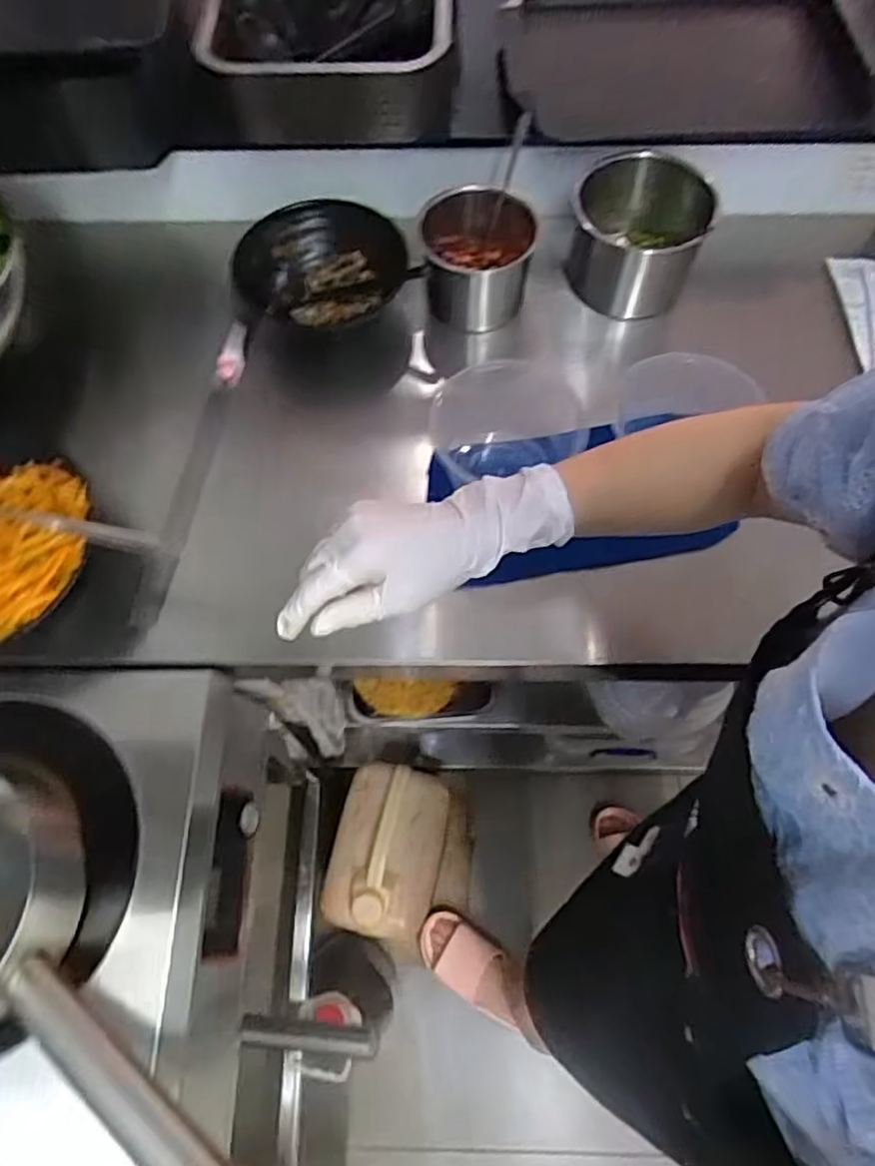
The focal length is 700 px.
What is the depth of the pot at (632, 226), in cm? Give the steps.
Opposite edges: (638, 151), (638, 321)
Real size ≈ 19.7 cm
Size in pixels = 321 - 151 = 170 px
Distance from the camera = focal length × real size / size in pixels = 700 × 19.7 / 170 = 81.1 cm
